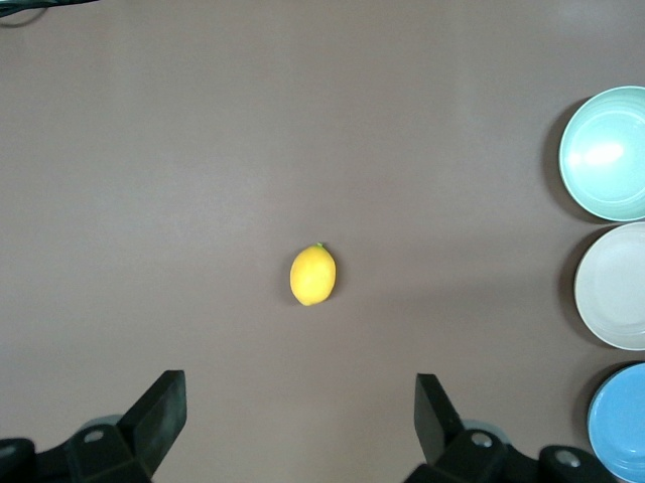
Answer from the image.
Looking at the picture, what's the actual width of the lemon at (314,266)? 6.4 centimetres
How far is the plate at (603,138) from the lemon at (314,266)? 48.3 centimetres
If I'm looking through this camera, how far away is the lemon at (314,266)? 55.3 centimetres
